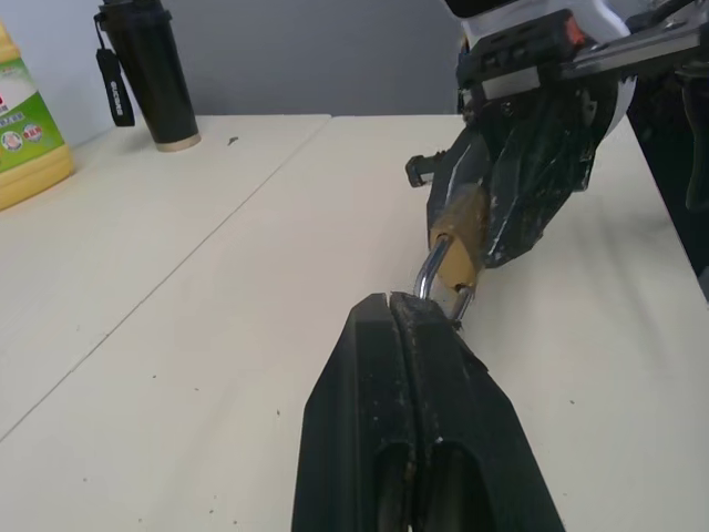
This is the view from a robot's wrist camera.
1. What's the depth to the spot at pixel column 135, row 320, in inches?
approx. 12.5 in
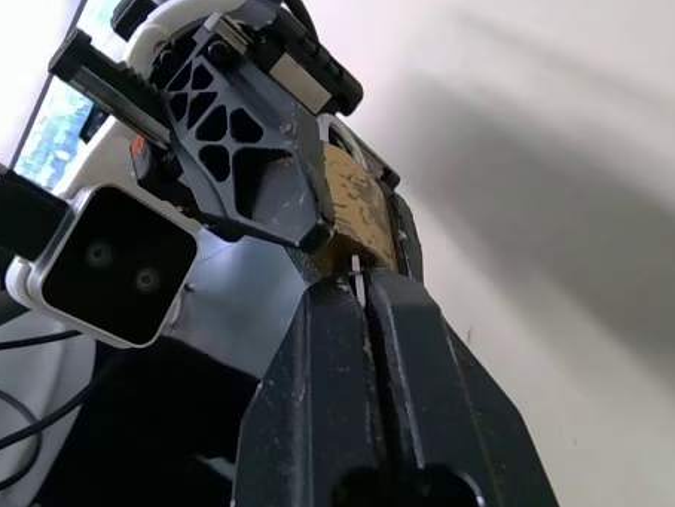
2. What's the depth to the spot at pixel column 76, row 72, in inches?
approx. 4.8 in
